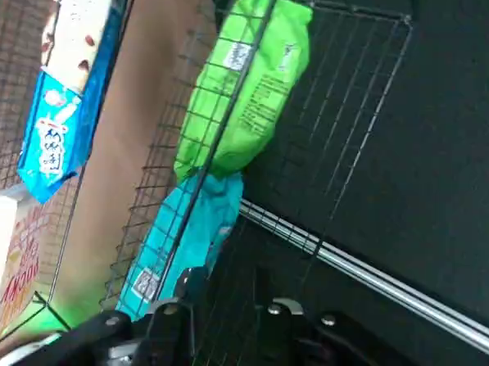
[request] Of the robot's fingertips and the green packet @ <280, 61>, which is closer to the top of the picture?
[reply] The green packet @ <280, 61>.
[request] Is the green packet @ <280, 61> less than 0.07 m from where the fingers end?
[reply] Nope.
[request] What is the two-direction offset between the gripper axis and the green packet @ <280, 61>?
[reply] Right by 0.025 m, up by 0.113 m.
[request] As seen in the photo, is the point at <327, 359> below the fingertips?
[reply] Yep.
